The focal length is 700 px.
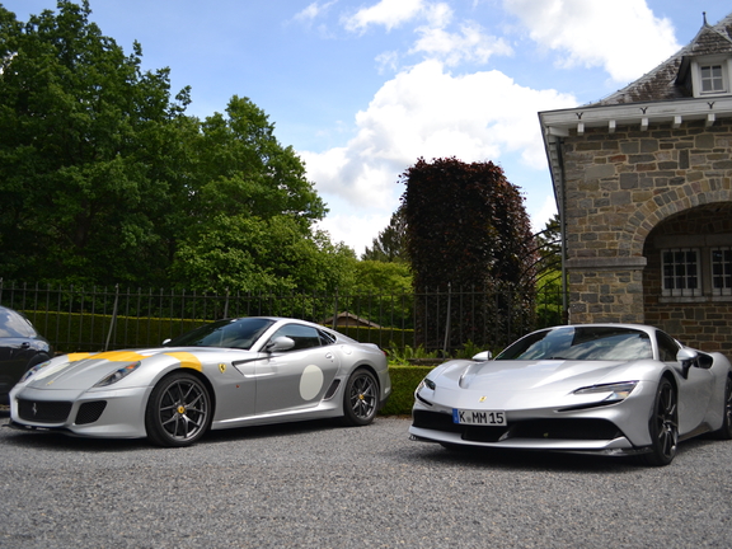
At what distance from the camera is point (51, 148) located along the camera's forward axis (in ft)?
96.0

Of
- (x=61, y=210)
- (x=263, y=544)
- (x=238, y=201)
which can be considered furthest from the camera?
(x=238, y=201)

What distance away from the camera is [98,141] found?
28.9 metres

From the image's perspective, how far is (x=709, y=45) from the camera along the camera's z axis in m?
11.9

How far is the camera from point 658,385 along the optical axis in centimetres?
562

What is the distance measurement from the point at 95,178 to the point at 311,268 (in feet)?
32.8

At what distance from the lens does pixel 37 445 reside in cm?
625

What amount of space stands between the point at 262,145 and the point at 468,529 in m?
34.1

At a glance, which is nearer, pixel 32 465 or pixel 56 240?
pixel 32 465

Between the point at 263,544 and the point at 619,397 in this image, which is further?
the point at 619,397

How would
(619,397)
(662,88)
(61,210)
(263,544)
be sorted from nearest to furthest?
(263,544) → (619,397) → (662,88) → (61,210)

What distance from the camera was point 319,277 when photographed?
32.6 meters

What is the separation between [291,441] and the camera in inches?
280

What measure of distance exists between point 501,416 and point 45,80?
28.2m

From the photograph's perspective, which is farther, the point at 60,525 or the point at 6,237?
the point at 6,237

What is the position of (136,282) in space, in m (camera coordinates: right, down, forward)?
(-10.29, 0.37, 31.37)

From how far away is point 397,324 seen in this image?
37426mm

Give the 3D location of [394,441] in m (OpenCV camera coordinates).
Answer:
(0.29, 1.72, 7.17)

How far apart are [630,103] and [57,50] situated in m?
26.5

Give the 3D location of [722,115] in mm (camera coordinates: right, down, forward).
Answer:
(5698, -2549, 11107)

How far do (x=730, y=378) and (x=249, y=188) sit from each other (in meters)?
27.8

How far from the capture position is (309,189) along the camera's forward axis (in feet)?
121

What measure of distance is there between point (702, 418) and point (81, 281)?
26.7m
